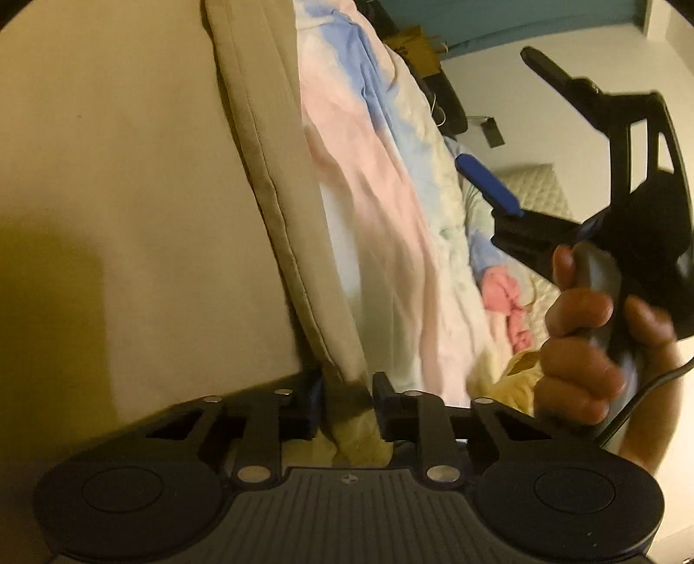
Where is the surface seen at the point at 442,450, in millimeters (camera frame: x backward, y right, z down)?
(-69, 22, 35)

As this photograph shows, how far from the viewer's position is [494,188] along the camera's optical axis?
0.229 metres

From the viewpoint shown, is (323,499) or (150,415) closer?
(323,499)

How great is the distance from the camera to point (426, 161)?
1.934 feet

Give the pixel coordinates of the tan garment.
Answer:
(129, 173)

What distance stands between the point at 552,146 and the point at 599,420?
176.9 centimetres

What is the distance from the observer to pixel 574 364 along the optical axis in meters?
0.142

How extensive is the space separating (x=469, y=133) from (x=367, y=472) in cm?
191.8

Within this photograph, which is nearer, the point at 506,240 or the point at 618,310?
the point at 618,310

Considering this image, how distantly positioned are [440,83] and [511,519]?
1934mm

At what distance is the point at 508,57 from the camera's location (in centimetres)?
139.7

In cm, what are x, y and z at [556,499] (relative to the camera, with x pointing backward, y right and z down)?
(-4.6, 4.1, 3.9)

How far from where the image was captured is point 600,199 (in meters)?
1.247

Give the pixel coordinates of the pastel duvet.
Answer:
[368,216]

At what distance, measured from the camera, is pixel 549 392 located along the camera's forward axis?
0.157 m

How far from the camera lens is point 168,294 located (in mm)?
99

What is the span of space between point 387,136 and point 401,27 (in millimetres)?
1575

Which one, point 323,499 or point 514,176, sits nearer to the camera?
point 323,499

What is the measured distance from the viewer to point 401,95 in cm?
53.9
